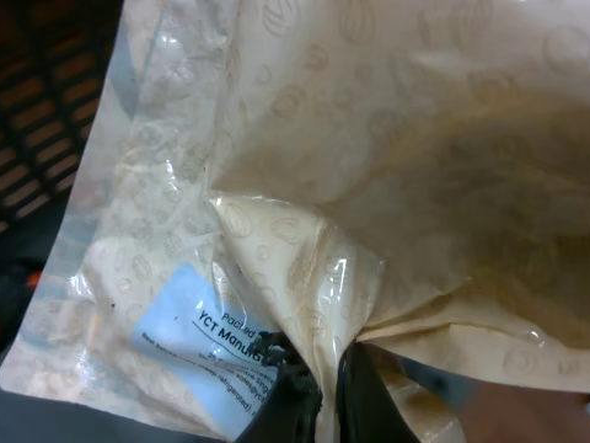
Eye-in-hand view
(1) Work out how far the point at (9, 187) is from the camera's viewpoint.
[1] 313mm
[2] 527mm
Solution: [1]
(2) depth of the point at (6, 171)
[1] 303mm
[2] 612mm
Solution: [1]
(3) camera to the point at (17, 174) distance pls
[1] 311mm
[2] 519mm
Solution: [1]
(4) Check if the point at (43, 94) is closer to camera than the point at (361, 378).
[1] No
[2] Yes
Solution: [1]
(5) What's the range from the camera to the point at (5, 238)?
[1] 186mm
[2] 629mm
[3] 342mm
Solution: [3]
(6) Is the point at (78, 103) at less than 200mm from the camera?
[1] Yes
[2] No
Solution: [2]
(7) I need the actual distance from the point at (361, 378) to the point at (43, 94), not the on-screen one.
[1] 567mm
[2] 1064mm
[3] 303mm
Solution: [3]
